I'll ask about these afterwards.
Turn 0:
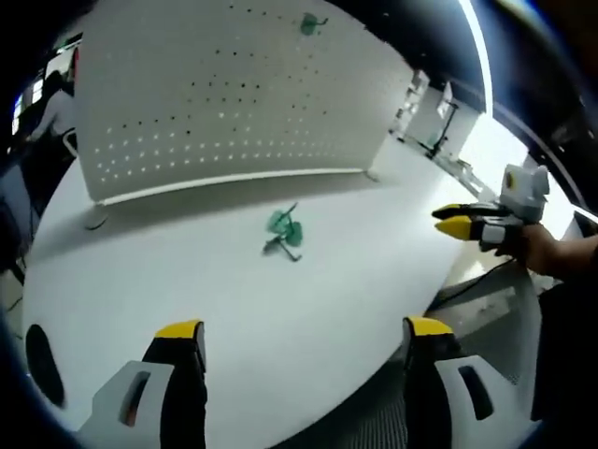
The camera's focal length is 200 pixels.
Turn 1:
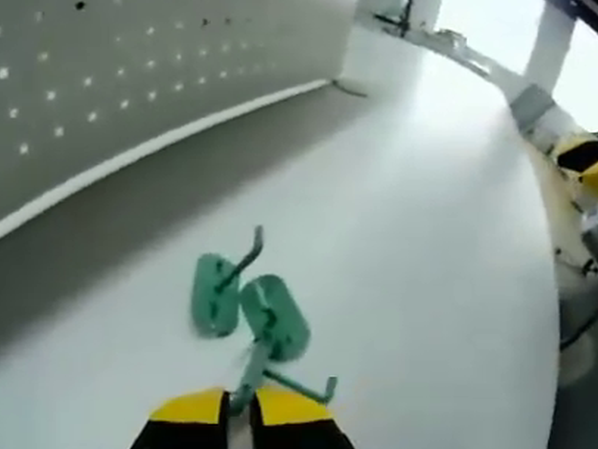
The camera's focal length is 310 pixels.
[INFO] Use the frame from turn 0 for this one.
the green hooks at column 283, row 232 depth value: 29.2 centimeters
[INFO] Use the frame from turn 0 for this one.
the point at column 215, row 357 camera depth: 14.6 centimeters
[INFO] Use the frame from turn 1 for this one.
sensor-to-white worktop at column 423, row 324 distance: 17.4 centimeters
